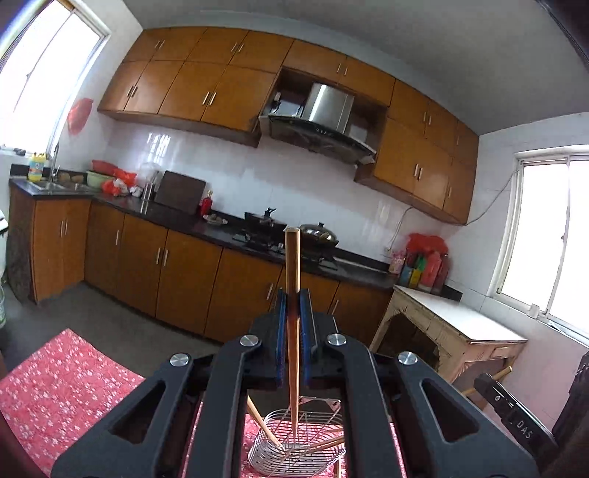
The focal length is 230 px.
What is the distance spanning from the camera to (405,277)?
1845 mm

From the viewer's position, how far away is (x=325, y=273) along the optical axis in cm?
137.3

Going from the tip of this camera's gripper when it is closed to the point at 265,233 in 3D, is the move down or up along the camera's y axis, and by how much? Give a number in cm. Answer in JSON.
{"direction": "up", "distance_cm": 7.2}

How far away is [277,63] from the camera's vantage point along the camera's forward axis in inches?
52.60

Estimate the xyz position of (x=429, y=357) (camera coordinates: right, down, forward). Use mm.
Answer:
(884, 774, 1145)

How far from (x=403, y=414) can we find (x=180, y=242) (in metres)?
1.410

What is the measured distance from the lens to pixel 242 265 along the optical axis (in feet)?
4.327

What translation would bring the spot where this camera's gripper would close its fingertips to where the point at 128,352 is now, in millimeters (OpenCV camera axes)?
(-955, 620, 797)

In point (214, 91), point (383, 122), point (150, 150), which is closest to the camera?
point (214, 91)

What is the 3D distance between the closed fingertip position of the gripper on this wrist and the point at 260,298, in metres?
1.289

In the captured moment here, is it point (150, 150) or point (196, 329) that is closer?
point (196, 329)

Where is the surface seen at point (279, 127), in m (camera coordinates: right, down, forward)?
(-0.098, -0.785, 1.467)

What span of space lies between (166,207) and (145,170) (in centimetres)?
44.3

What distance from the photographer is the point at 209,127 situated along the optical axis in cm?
147.4

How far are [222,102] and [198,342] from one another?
1.685 meters

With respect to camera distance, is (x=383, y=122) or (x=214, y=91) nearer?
(x=214, y=91)

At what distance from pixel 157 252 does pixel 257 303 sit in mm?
717

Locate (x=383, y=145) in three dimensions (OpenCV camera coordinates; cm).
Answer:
(66.4, -69.8, 149.3)

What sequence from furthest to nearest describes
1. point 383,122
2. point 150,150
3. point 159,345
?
point 150,150
point 383,122
point 159,345

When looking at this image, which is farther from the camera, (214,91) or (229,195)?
(229,195)

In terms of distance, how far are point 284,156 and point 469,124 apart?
196.2cm

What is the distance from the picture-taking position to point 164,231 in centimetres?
124.0

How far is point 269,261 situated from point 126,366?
106.4 centimetres

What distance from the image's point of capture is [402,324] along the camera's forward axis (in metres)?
1.412

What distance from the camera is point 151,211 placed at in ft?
4.448

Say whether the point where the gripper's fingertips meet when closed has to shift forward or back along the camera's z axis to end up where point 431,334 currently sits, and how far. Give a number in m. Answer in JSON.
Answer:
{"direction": "forward", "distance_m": 0.764}

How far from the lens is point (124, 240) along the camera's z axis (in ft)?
3.989
